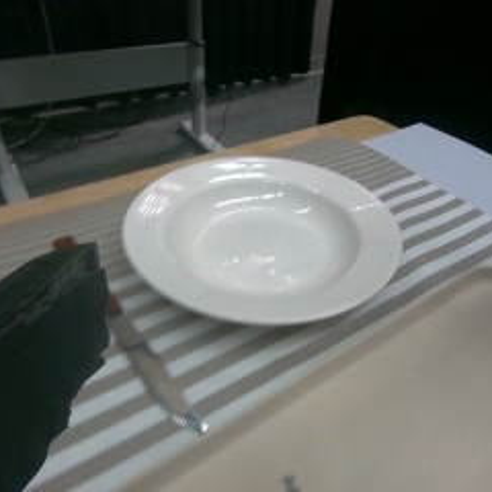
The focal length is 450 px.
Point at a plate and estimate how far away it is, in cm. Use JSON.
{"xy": [259, 236], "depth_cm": 37.9}
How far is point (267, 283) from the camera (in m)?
0.333
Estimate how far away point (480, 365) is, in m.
0.295
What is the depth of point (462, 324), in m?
0.322
